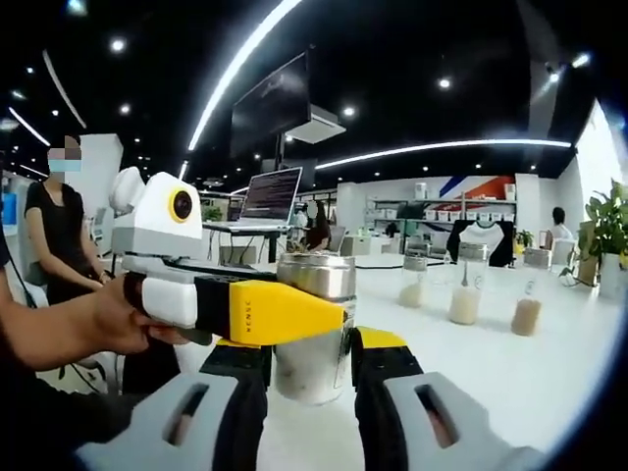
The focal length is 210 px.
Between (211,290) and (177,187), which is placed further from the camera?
(177,187)

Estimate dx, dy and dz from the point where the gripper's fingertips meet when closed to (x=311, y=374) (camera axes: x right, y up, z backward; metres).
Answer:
(-0.011, -0.016, 0.039)

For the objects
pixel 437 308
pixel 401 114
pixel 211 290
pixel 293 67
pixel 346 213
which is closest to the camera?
pixel 211 290

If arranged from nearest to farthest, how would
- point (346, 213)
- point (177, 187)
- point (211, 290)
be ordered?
point (211, 290) < point (177, 187) < point (346, 213)

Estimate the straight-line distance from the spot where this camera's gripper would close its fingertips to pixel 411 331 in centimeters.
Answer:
17.8

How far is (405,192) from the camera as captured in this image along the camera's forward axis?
5.178 m

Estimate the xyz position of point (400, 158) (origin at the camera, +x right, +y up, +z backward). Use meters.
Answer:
(2.348, 2.025, -4.850)

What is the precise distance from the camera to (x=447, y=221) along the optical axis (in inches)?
163.98

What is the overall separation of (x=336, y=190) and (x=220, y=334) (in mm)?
6102

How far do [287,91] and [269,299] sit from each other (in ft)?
2.739

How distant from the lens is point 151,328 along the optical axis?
0.351 feet

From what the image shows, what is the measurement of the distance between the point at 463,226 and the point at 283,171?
1.110 metres

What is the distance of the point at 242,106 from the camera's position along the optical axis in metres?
0.906

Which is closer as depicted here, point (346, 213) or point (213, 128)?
point (213, 128)

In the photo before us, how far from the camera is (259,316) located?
76 millimetres

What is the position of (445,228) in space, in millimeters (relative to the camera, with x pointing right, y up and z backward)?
(3218, 167, -4226)

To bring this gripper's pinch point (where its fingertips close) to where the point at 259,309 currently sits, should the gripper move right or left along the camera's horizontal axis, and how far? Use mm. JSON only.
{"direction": "left", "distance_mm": 32}

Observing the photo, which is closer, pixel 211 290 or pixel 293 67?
pixel 211 290

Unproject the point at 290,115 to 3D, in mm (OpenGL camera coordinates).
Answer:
(-77, 440, -668)

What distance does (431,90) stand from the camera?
2.104 metres

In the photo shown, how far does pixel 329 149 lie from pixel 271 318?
5.189m

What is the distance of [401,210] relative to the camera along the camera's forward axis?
375.5 centimetres

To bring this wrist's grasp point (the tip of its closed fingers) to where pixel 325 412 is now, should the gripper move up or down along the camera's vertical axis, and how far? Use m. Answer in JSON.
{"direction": "down", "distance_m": 0.070}

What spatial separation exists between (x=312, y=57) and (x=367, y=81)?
882mm

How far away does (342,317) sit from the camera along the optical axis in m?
0.082

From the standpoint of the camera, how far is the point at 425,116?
279.2 cm

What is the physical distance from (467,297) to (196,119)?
4.554 m
